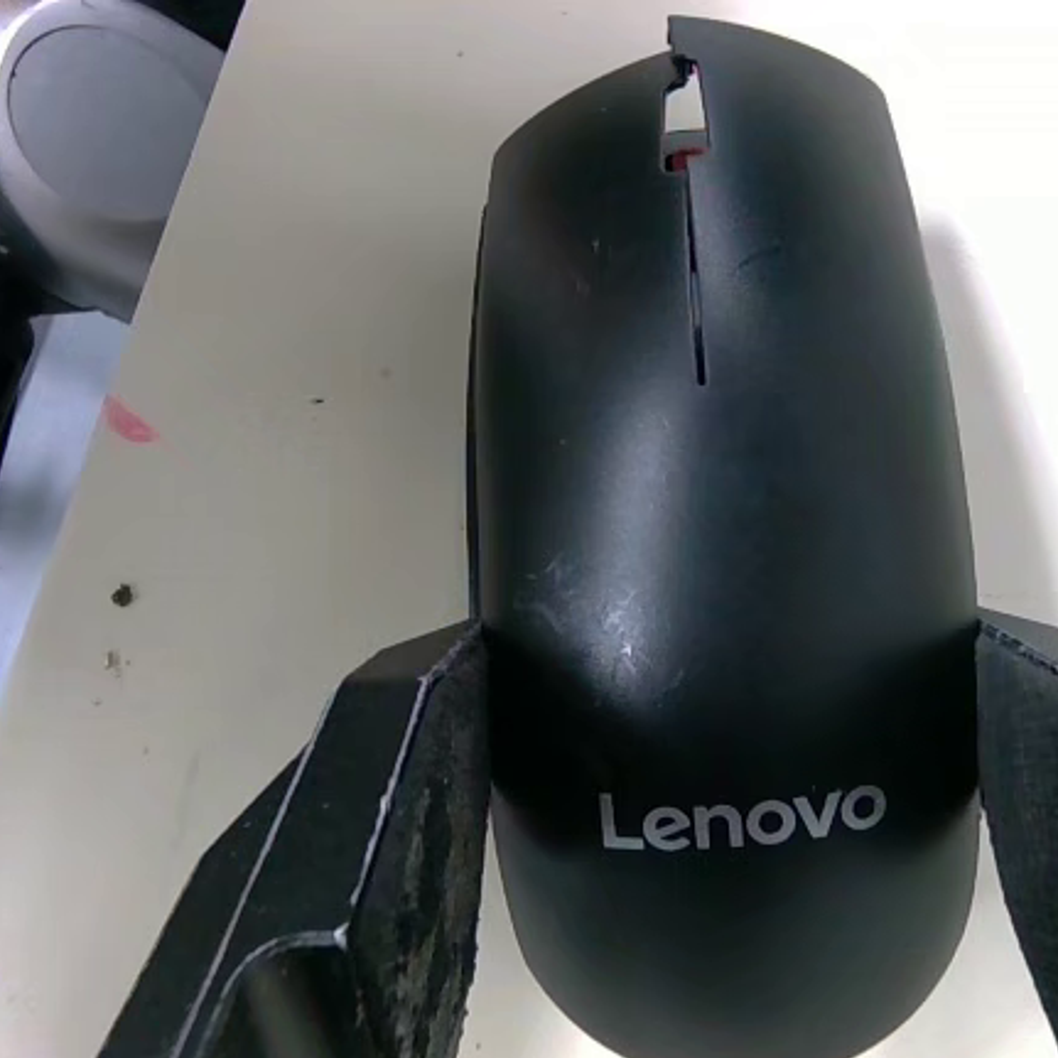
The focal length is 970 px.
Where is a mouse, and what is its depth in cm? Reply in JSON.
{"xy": [720, 553], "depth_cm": 8.8}
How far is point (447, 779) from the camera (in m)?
0.078
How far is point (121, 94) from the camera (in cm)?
26.2
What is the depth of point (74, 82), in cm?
25.5
